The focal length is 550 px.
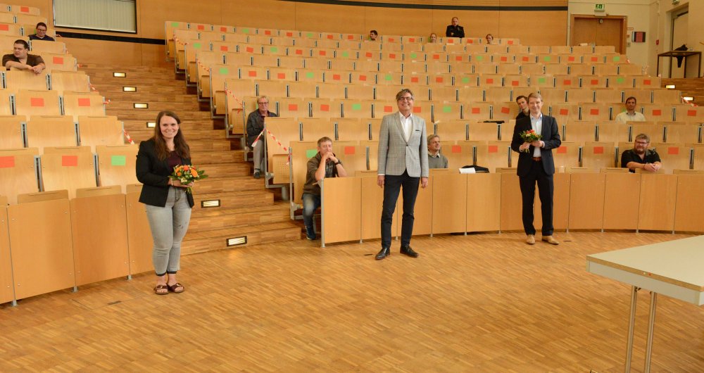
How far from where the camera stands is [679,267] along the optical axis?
167 centimetres

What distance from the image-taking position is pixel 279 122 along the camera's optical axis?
4.83m

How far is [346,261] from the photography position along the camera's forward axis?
3.58 meters

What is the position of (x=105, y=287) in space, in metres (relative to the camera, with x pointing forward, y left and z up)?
(3.05, 1.37, -0.56)

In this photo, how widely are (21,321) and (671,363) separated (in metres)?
2.79

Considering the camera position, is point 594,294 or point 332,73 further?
point 332,73

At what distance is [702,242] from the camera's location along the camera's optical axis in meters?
2.03

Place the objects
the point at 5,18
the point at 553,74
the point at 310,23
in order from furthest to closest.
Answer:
1. the point at 310,23
2. the point at 553,74
3. the point at 5,18

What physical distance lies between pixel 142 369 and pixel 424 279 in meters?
1.65

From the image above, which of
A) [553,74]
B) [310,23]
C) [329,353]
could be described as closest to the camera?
[329,353]

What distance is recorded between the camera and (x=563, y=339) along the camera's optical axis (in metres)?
2.31

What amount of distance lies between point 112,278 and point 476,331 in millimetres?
2057

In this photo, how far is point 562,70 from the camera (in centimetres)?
805

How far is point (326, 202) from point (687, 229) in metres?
2.99

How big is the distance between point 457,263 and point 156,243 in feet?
6.06

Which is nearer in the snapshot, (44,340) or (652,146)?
(44,340)

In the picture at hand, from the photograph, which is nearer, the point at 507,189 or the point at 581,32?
the point at 507,189

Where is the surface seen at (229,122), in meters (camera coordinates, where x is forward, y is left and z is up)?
(5.46, 1.22, 0.64)

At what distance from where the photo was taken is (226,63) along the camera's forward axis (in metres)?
6.69

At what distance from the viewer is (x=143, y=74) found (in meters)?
7.07

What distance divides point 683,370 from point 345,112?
4.16m

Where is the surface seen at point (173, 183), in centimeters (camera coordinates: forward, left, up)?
(268, 88, 2)

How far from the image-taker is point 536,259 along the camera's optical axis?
3.64m
